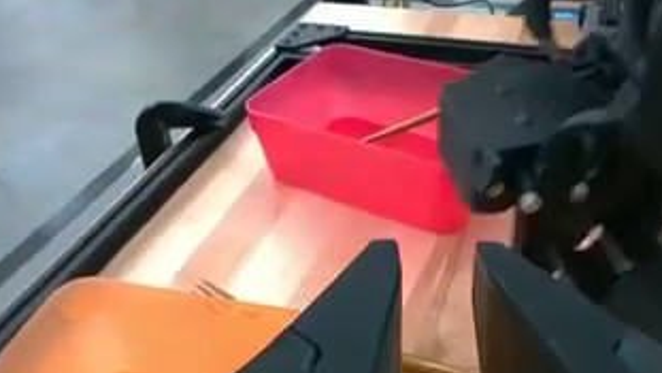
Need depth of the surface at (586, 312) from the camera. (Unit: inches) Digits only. 3.1
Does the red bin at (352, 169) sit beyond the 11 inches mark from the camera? Yes
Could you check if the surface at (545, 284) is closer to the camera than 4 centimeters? No
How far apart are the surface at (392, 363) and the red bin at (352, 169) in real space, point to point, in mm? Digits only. 411
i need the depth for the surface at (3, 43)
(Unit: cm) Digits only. 299.9
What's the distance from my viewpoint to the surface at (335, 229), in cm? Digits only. 50.3
